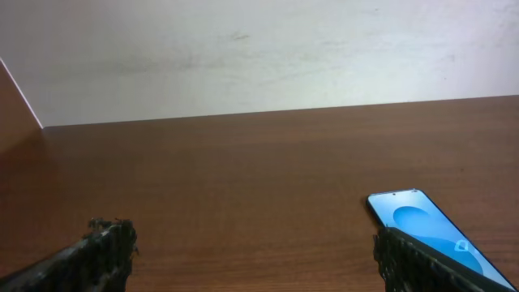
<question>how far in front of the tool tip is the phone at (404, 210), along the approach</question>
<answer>179 millimetres</answer>
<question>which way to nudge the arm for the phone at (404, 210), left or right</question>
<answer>right</answer>
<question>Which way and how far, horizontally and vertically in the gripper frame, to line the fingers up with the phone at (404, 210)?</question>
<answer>right by 174 millimetres / down by 136 millimetres</answer>
